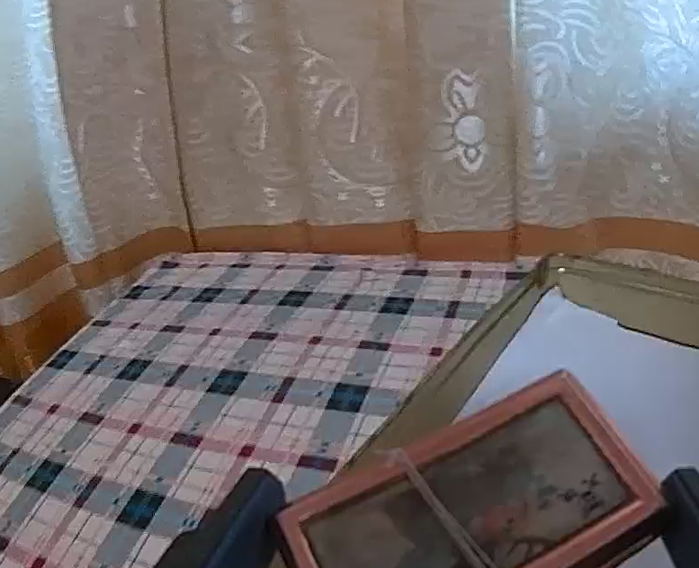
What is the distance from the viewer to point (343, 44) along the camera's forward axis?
0.405 m

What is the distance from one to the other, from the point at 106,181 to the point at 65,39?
0.488 ft

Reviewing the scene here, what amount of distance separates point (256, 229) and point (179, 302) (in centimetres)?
10.6

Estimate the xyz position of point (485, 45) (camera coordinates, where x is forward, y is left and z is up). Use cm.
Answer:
(35.8, -8.9, 17.2)

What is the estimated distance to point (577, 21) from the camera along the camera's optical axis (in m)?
0.329

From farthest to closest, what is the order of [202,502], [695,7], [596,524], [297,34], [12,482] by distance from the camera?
1. [297,34]
2. [695,7]
3. [12,482]
4. [202,502]
5. [596,524]

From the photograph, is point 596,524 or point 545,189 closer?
point 596,524

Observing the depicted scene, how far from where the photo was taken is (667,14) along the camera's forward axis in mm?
335

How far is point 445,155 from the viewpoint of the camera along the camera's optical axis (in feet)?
1.378

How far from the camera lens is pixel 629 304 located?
1.058 feet

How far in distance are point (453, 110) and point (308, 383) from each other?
8.88 inches

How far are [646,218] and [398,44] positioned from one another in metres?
0.247

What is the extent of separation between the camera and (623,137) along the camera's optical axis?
1.263ft

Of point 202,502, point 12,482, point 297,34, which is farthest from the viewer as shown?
point 297,34

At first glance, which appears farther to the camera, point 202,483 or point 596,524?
point 202,483

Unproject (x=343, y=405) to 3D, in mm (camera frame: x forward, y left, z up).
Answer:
(311, 5, -69)

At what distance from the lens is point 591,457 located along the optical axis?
0.097 meters

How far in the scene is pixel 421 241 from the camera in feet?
1.516

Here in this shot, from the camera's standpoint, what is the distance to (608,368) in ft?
0.964

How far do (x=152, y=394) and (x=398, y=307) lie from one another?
186 millimetres

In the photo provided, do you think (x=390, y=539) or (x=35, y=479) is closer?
(x=390, y=539)

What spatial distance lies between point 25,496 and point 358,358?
231mm

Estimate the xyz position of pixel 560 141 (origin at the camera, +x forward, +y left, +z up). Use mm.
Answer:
(383, -154, 110)
